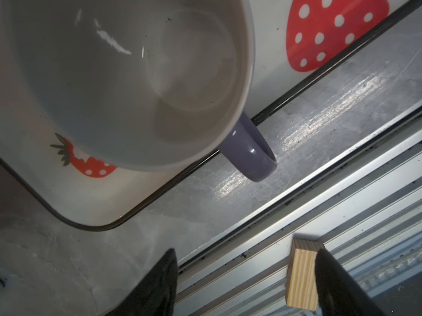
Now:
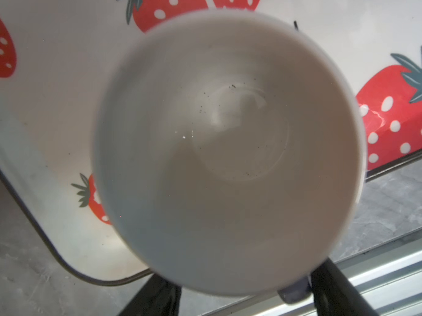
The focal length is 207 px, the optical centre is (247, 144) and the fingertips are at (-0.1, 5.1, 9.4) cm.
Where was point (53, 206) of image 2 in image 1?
[40, 168]
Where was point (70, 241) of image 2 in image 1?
[63, 198]
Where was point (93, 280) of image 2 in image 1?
[92, 228]
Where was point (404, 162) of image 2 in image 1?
[350, 53]
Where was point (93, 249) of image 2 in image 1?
[86, 202]
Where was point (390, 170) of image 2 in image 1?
[337, 65]
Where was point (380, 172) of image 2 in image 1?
[328, 69]
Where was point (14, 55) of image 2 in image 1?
out of view
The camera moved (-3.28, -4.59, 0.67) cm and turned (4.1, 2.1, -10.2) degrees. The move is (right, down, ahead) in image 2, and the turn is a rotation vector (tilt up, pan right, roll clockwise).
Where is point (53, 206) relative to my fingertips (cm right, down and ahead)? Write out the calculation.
Same point in image 1: (40, 168)
Lens distortion: small
With the camera's turn undone = (40, 168) rotated by (-4.1, -2.1, 10.2) degrees = (21, 145)
Parallax in y = 145 − 206 = -61 px
Pixels from centre = 145 − 144 = 1 px
Depth = (focal length × move down − pixels from centre × move ahead) ÷ parallax = (207 × (-4.59) − 1 × 0.67) ÷ (-61) = (-950.13 − 0.67) ÷ (-61) = -950.8 ÷ (-61) = 15.6 cm
Right of the camera ≈ -14.6 cm
Down from the camera ≈ 4.4 cm
From the fingertips = (right, down, depth) − fingertips = (-14.6, 4.4, 15.6) − (-0.1, 5.1, 9.4) = (-14.5, -0.7, 6.2) cm
If I closed now, would that point be between the fingertips? no
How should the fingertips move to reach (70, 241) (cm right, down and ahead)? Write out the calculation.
Same point in image 1: (63, 198)
Lens distortion: small
With the camera's turn undone = (63, 198) rotated by (-4.1, -2.1, 10.2) degrees = (37, 180)
Parallax in y = 180 − 241 = -61 px
Pixels from centre = 180 − 144 = 36 px
Depth = (focal length × move down − pixels from centre × move ahead) ÷ parallax = (207 × (-4.59) − 36 × 0.67) ÷ (-61) = (-950.13 − 24.12) ÷ (-61) = -974.25 ÷ (-61) = 16.0 cm
Right of the camera ≈ -13.7 cm
Down from the camera ≈ 7.1 cm
From the fingertips = (right, down, depth) − fingertips = (-13.7, 7.1, 16.0) − (-0.1, 5.1, 9.4) = (-13.6, 2.0, 6.6) cm
If I closed now, would that point be between the fingertips? no
